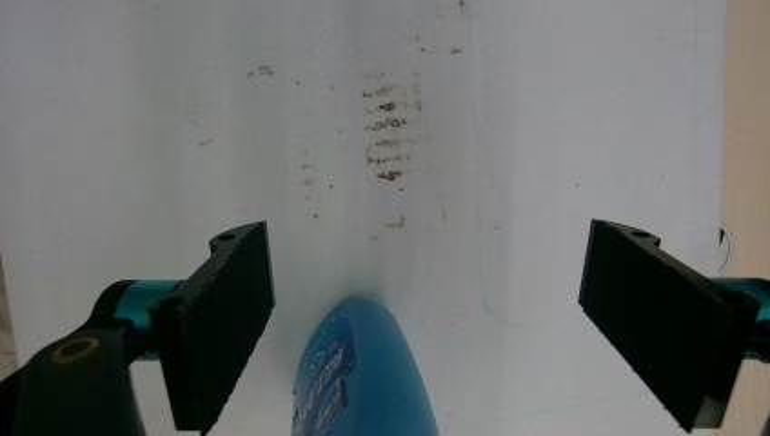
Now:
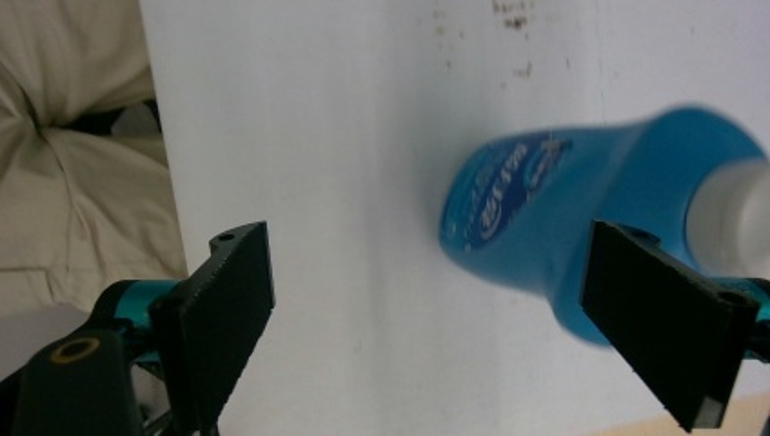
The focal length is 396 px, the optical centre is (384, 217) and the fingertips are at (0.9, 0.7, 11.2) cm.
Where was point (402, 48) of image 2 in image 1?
[266, 199]
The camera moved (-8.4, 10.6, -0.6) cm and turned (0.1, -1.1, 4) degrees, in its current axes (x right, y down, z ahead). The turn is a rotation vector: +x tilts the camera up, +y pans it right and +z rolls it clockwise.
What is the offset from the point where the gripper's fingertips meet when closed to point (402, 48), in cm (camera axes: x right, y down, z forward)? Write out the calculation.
Match in image 1: (266, 199)
Lens distortion: small
Without the rotation = (266, 199) rotated by (-0.1, 1.1, -4) degrees = (273, 208)
Disparity in y = 208 - 48 = 160 px
Pixels from centre = 208 - 217 = -9 px
Depth = (focal length · move down - pixels from centre · move ahead) / disparity = (396 · 10.6 - (-9) · (-0.6)) / 160 = (4197.6 - 5.4) / 160 = 4192.2 / 160 = 26.2 cm
Right of the camera = (x - centre x) · depth / focal length = (402 - 384) · 26.2 / 396 = 1.2 cm
Down from the camera = (y - centre y) · depth / focal length = (48 - 217) · 26.2 / 396 = -11.2 cm
Offset = (right, down, depth) - fingertips = (1.2, -11.2, 26.2) - (0.9, 0.7, 11.2) = (0.3, -11.9, 15.0) cm
Between the fingers? no
